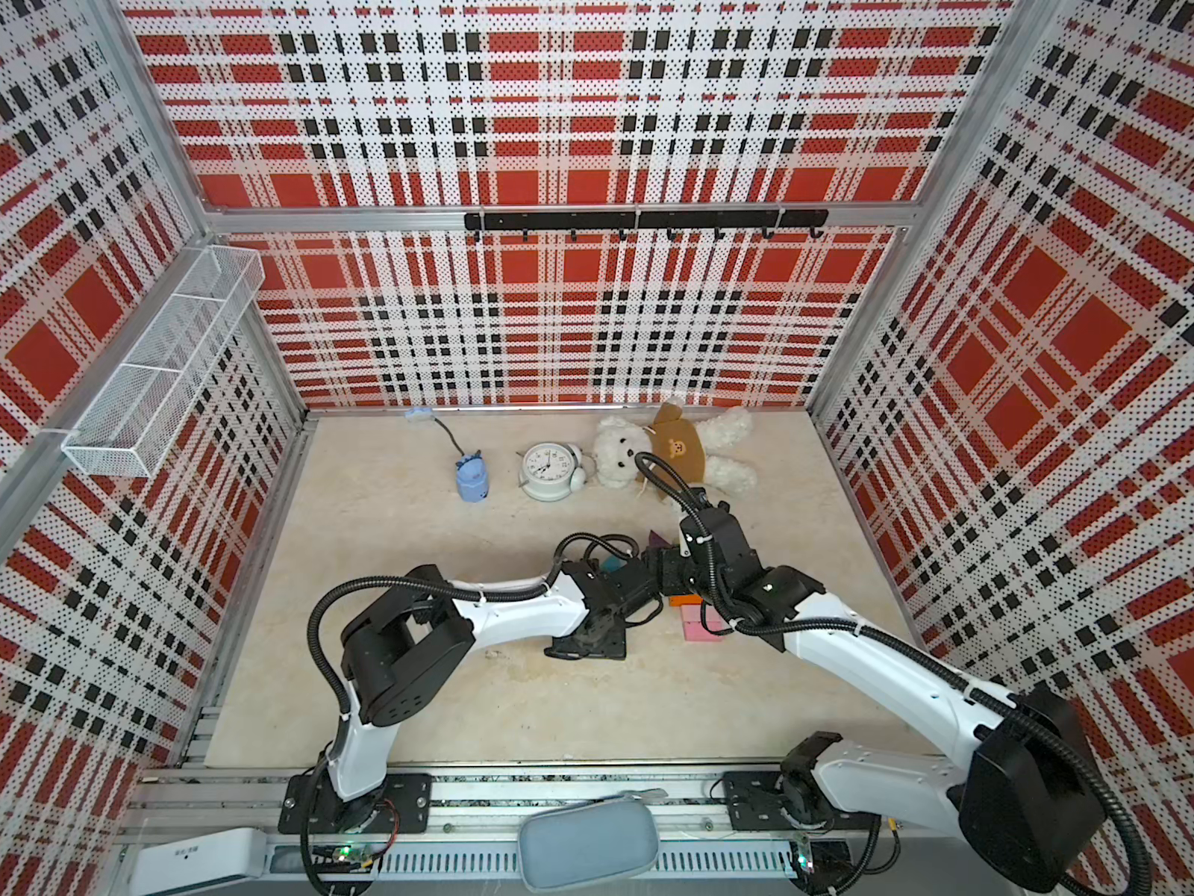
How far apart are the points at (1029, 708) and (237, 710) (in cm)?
95.1
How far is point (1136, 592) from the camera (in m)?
0.61
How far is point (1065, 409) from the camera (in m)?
0.69
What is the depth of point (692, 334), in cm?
115.3
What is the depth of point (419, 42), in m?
0.74
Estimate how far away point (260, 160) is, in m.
0.85
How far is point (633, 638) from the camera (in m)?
0.91
